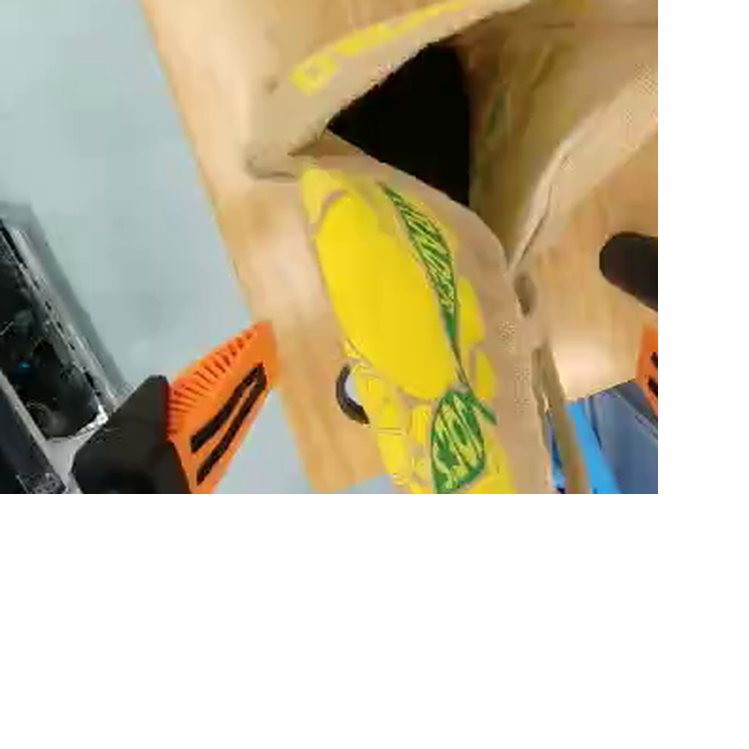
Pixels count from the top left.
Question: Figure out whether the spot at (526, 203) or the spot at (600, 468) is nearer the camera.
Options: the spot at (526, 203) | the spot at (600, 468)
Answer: the spot at (526, 203)

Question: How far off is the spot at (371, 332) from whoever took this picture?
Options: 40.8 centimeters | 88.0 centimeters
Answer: 40.8 centimeters

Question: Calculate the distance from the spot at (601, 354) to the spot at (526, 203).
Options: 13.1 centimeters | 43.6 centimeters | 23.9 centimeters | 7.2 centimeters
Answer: 43.6 centimeters

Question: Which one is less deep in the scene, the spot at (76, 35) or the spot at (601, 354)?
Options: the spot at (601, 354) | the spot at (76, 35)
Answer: the spot at (601, 354)

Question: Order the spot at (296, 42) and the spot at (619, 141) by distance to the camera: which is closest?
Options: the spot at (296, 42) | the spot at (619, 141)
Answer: the spot at (619, 141)

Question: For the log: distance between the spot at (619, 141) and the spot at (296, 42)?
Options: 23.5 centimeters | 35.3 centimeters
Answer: 35.3 centimeters

